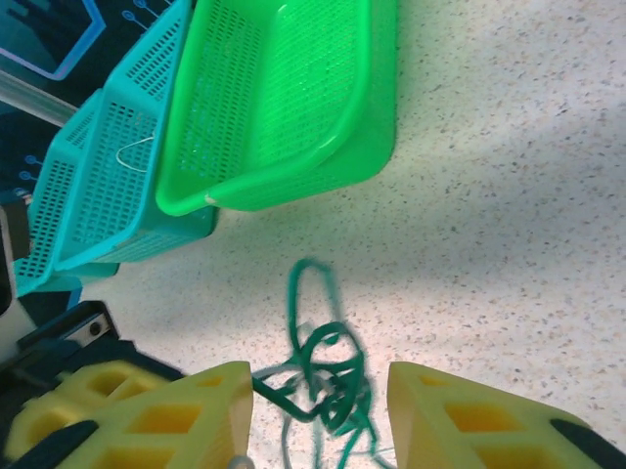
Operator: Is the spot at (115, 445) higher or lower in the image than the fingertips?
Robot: The spot at (115, 445) is lower in the image.
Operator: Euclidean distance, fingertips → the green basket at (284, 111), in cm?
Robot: I estimate 39.8 centimetres.
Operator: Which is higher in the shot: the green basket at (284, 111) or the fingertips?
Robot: In the shot, the green basket at (284, 111) appears higher than the fingertips.
